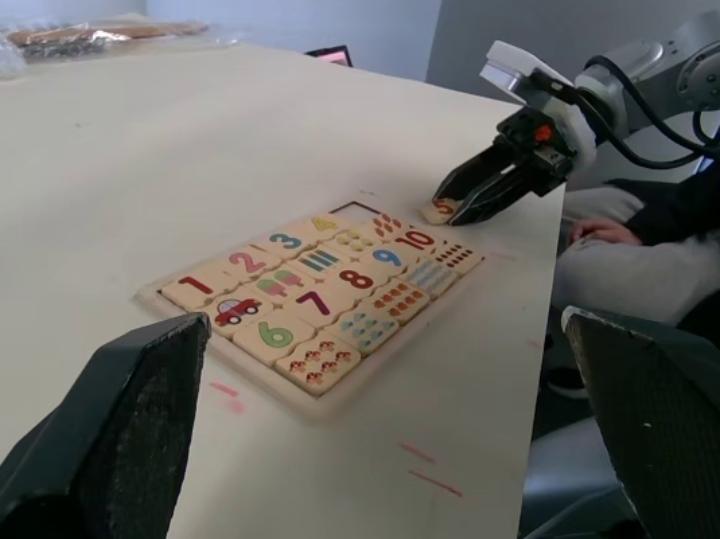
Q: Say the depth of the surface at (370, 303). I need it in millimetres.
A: 298 millimetres
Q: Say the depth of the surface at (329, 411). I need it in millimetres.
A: 229 millimetres
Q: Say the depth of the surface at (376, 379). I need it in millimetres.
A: 251 millimetres
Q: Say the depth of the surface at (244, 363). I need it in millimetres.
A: 244 millimetres
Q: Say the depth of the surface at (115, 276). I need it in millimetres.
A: 284 millimetres
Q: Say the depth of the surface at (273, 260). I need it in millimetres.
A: 319 millimetres
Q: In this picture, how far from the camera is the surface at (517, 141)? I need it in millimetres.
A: 402 millimetres
